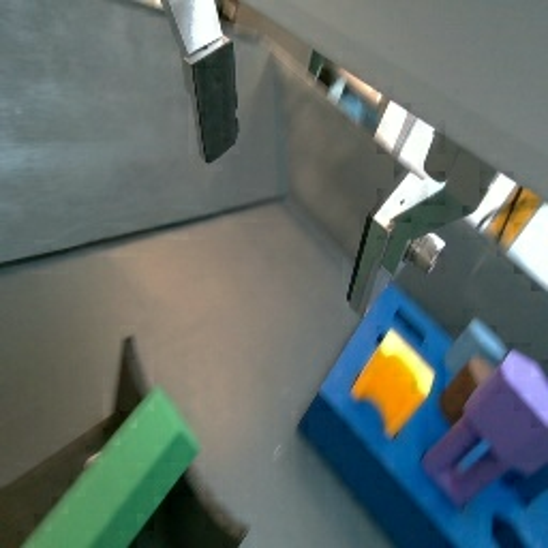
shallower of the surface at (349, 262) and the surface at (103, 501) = The surface at (103, 501).
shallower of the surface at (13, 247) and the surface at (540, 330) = The surface at (13, 247).
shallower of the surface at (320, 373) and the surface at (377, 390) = The surface at (377, 390).
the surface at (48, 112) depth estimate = 331 mm.
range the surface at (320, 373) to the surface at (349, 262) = 225 mm.
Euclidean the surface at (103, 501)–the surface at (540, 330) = 520 mm.
